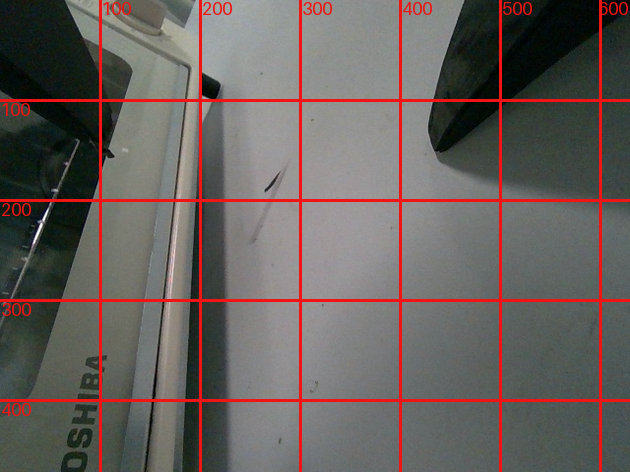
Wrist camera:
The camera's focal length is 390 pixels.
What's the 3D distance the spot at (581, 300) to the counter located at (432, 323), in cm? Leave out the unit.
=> 2.9
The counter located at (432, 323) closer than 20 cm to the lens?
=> Yep
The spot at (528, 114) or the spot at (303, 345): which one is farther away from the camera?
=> spot at (303, 345)
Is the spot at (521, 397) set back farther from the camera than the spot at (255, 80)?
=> Nope
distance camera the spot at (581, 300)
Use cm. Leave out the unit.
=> 6.2
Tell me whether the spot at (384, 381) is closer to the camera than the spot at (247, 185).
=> Yep
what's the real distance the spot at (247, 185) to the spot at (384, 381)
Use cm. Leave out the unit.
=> 14.0
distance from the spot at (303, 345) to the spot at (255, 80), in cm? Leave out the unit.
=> 18.6
